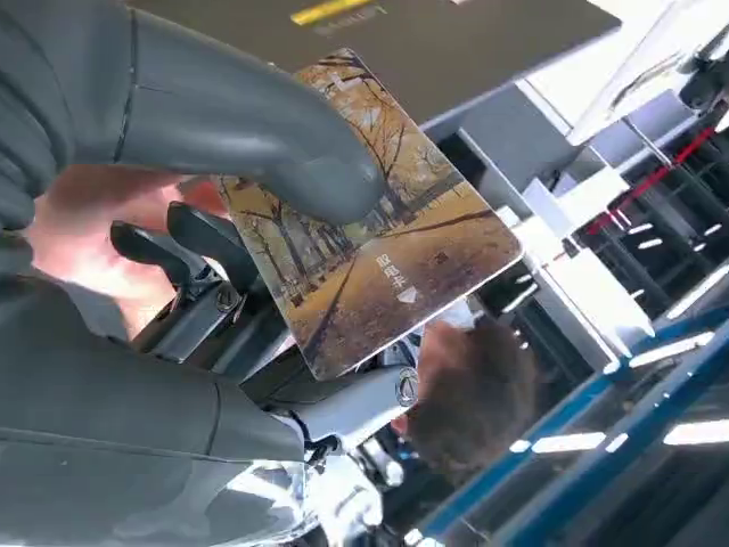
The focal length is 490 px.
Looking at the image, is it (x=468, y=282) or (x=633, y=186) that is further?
(x=633, y=186)

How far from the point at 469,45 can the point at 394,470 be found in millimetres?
1885

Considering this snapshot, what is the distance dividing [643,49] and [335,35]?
1.172 feet

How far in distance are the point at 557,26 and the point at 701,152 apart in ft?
20.791

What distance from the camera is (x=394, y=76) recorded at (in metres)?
0.341

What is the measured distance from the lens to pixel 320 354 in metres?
0.120

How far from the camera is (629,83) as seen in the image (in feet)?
1.862

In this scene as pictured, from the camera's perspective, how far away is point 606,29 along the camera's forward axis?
0.379 metres

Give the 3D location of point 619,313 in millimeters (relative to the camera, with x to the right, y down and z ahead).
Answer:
(2842, 452, 5423)

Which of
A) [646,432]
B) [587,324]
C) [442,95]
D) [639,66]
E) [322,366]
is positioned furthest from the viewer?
[587,324]

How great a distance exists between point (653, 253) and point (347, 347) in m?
6.306

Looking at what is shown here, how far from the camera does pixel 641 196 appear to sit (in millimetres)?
5512

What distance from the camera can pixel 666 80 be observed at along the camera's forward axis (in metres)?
0.653

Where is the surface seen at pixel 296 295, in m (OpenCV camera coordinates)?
(-0.017, 0.006, 0.126)

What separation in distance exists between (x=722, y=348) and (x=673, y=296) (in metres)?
1.386

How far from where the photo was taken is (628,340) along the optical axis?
5352 millimetres

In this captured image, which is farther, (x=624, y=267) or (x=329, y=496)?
(x=624, y=267)

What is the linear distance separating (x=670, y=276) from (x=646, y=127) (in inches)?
66.60

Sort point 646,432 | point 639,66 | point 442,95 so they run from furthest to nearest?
point 646,432, point 639,66, point 442,95

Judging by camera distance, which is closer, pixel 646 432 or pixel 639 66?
pixel 639 66

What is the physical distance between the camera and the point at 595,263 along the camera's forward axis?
219.81 inches

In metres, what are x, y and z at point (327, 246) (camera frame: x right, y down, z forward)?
(-0.010, -0.007, 0.129)

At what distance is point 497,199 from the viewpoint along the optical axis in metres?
2.963
